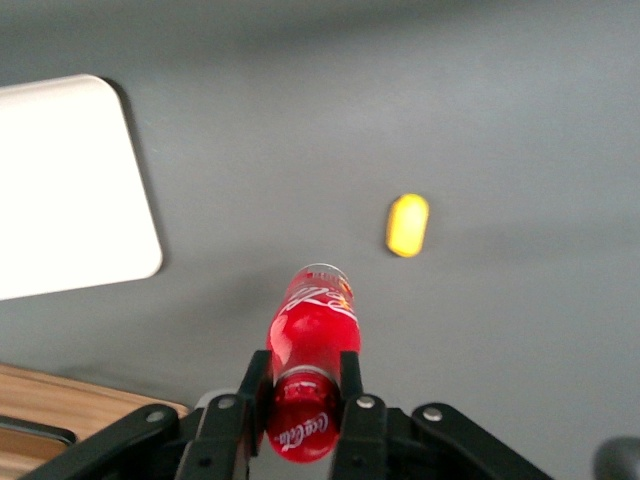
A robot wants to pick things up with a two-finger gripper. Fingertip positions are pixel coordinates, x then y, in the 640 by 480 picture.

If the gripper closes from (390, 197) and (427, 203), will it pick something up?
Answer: Yes

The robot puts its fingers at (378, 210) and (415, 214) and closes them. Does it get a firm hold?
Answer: No

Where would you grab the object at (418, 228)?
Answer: [[380, 219], [426, 225]]

